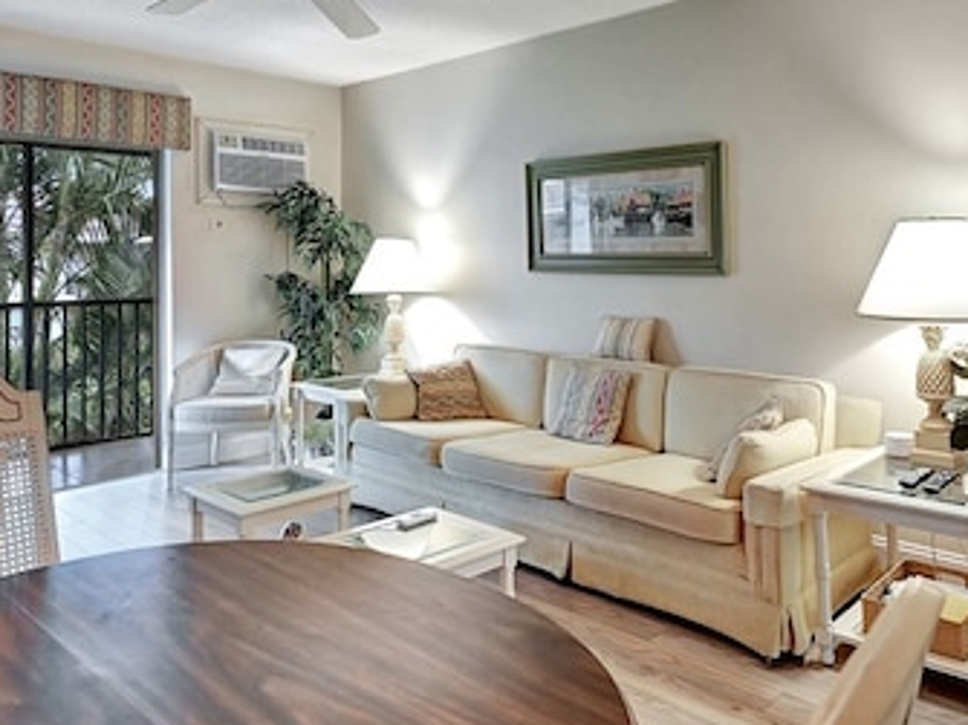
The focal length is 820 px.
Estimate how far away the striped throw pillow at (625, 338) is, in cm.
399.6
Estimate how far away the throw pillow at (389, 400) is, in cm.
418.8
